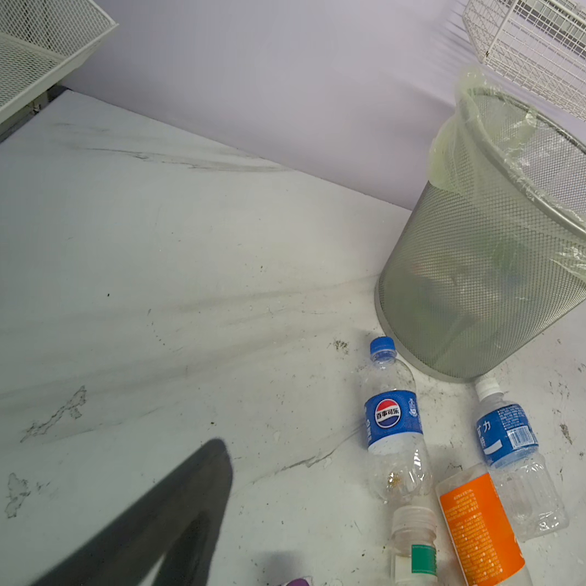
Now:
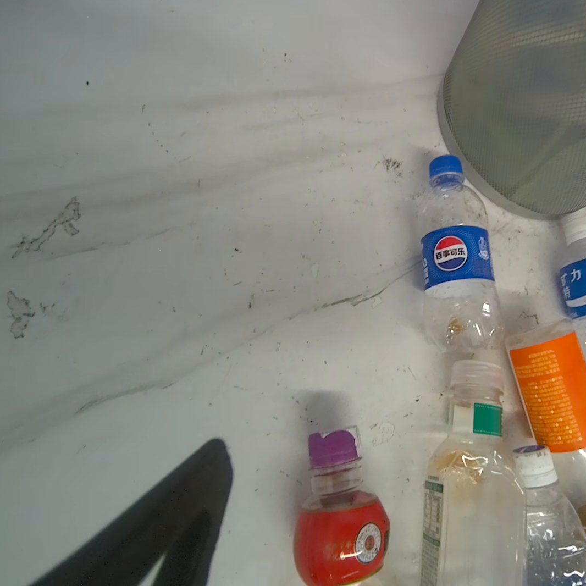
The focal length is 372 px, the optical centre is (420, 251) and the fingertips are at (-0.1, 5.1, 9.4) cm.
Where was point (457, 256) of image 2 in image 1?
[392, 415]
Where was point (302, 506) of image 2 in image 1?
out of view
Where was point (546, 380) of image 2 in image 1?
[469, 518]
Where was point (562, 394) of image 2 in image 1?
[482, 530]
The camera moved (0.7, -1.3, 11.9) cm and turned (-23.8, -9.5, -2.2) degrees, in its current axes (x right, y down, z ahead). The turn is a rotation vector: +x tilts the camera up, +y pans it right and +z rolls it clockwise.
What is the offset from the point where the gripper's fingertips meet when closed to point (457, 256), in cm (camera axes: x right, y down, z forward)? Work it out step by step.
Match in image 1: (392, 415)
Lens distortion: small
Without the rotation = (392, 415) rotated by (23.8, 9.5, 2.2) degrees = (452, 251)
Shift in x = 452 - 457 = -5 px, too small to triangulate
Depth ~ 28.7 cm
Right of the camera = (x - centre x) * depth / focal length = (457 - 420) * 28.7 / 372 = 2.9 cm
Down from the camera = (y - centre y) * depth / focal length = (256 - 251) * 28.7 / 372 = 0.4 cm
Offset = (right, down, depth) - fingertips = (2.9, 0.4, 28.7) - (-0.1, 5.1, 9.4) = (3.0, -4.7, 19.3) cm
Between the fingers? no
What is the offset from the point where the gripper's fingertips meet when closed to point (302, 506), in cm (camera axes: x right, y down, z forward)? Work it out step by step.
Match in image 1: out of view, so can't triangulate
Depth ~ 22.4 cm
Right of the camera ~ -7.1 cm
Down from the camera ~ 14.4 cm
Offset = (right, down, depth) - fingertips = (-7.1, 14.4, 22.4) - (-0.1, 5.1, 9.4) = (-7.0, 9.3, 13.0) cm
Between the fingers? no
